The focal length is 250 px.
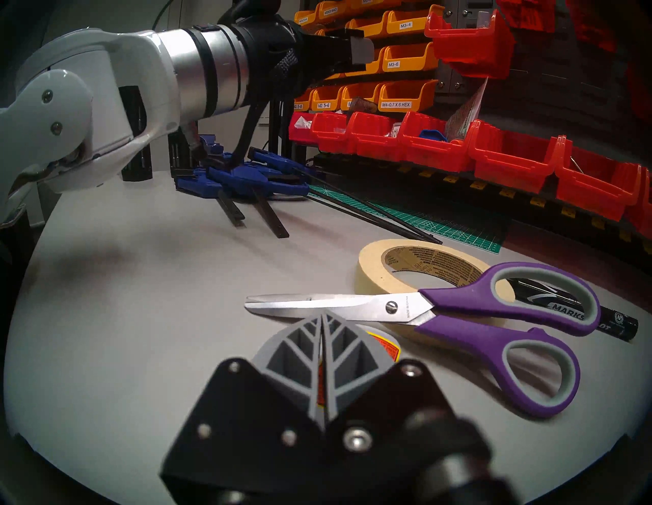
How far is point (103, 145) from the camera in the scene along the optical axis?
0.130 m

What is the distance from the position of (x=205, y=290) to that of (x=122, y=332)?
2.31 inches

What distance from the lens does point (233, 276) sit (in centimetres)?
19.2

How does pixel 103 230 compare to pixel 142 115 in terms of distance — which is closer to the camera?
pixel 142 115

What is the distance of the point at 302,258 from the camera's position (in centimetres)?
23.2

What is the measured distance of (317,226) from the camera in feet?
1.033

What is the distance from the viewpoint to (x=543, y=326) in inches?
6.32

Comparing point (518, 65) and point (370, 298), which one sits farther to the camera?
point (518, 65)

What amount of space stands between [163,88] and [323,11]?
603 millimetres

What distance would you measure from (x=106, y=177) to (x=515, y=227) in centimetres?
56.4

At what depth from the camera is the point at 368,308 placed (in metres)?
0.144

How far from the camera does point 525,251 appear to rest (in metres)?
0.304

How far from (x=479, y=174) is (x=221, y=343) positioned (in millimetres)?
346

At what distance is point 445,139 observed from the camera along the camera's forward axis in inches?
13.55

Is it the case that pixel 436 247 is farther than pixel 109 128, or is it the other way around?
pixel 436 247

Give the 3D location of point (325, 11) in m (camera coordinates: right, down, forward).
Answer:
(0.008, -0.573, 0.501)

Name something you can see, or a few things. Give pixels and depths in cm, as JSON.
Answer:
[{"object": "cream tape roll", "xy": [374, 267], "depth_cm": 17.6}, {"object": "purple-handled scissors", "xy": [458, 310], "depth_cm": 12.8}]

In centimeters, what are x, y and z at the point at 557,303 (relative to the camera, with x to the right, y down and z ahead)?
(19.6, 4.4, 17.3)
